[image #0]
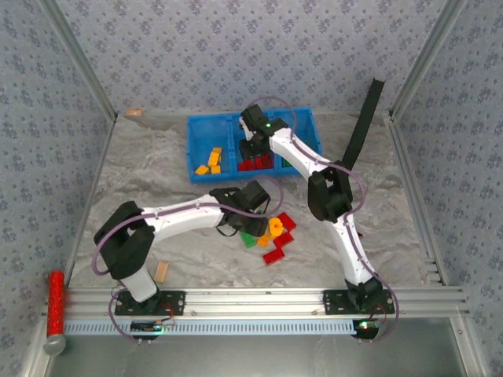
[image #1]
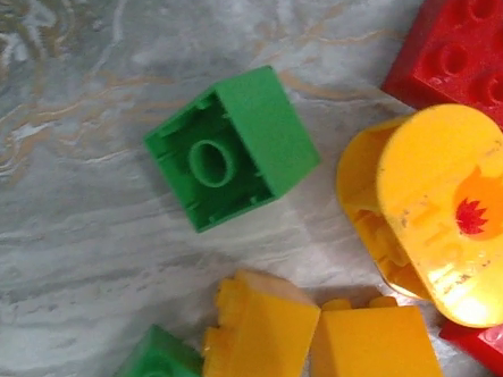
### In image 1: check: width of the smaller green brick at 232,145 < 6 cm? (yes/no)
Yes

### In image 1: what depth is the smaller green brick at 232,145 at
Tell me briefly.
11 cm, roughly.

